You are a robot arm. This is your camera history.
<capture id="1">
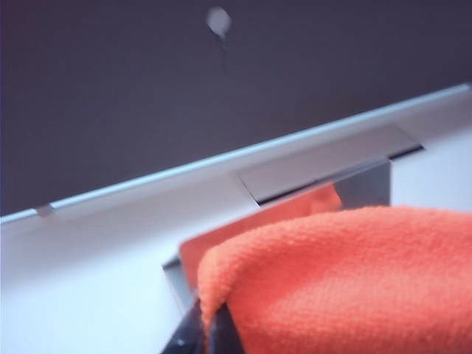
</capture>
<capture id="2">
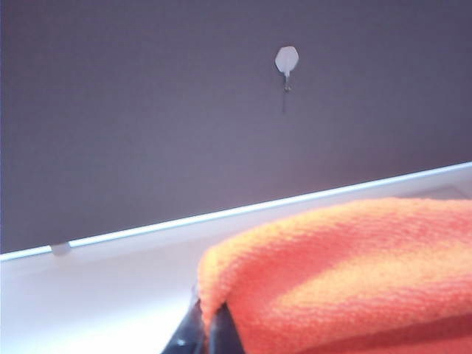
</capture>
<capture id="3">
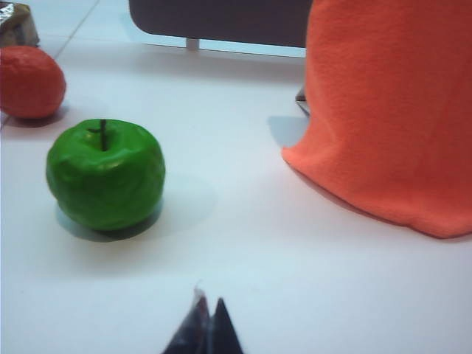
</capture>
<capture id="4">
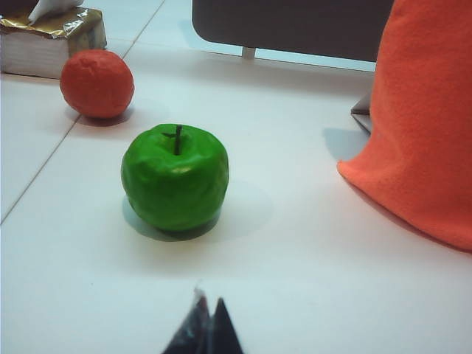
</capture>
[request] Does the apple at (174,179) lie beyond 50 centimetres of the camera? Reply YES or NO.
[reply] NO
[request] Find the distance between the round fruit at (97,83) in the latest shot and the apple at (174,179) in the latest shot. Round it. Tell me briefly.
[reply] Estimated: 18 centimetres.
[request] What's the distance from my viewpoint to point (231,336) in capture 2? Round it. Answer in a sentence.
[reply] It's roughly 8 centimetres from the lens.
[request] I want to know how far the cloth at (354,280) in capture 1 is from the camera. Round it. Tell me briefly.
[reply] About 12 centimetres.
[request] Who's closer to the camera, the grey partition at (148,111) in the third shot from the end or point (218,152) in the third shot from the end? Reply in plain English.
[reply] The grey partition at (148,111) in the third shot from the end.
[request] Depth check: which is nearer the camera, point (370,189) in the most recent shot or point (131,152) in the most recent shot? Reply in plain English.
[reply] Point (131,152) in the most recent shot, by the look of it.
